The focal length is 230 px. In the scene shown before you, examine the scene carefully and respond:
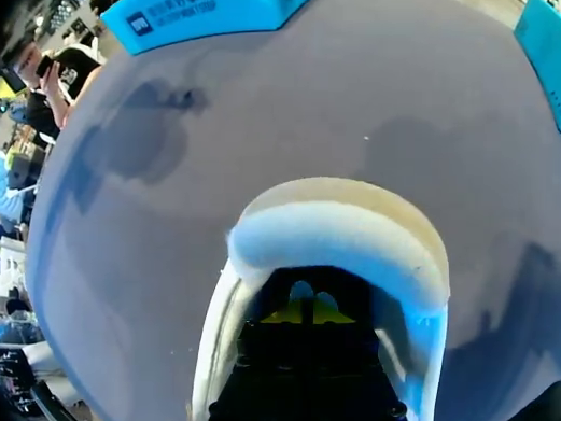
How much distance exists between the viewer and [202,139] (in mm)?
194

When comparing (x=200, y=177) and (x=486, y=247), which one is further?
(x=200, y=177)

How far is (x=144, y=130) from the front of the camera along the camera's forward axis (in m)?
0.224

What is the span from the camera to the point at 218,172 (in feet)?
0.591

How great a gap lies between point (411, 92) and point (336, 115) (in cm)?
7.9

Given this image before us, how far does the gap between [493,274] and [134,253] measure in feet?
1.019

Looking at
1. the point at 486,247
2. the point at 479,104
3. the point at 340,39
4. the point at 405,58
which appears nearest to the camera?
the point at 486,247

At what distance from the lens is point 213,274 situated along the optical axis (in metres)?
0.159

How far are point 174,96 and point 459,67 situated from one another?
0.334 metres

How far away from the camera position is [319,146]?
16.5cm

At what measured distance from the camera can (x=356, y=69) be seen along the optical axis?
0.588 ft

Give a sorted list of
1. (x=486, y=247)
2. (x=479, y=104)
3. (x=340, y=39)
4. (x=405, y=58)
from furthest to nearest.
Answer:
(x=340, y=39)
(x=405, y=58)
(x=479, y=104)
(x=486, y=247)

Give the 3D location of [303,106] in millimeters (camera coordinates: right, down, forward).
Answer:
(17, -89, 179)

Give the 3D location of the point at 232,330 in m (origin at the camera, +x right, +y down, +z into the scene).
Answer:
(-0.019, 0.044, 0.075)

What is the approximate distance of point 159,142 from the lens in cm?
21.0

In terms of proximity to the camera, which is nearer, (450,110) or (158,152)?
(450,110)

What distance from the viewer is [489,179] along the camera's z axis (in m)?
0.126

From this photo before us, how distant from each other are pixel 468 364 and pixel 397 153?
17.8 centimetres

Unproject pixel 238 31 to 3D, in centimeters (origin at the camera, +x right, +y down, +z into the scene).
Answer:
(-6.8, -24.7, 24.0)

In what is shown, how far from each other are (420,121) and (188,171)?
20.3 cm

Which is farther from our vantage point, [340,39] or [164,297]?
[340,39]

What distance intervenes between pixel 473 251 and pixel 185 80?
342 mm

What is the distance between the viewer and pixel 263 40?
222 millimetres
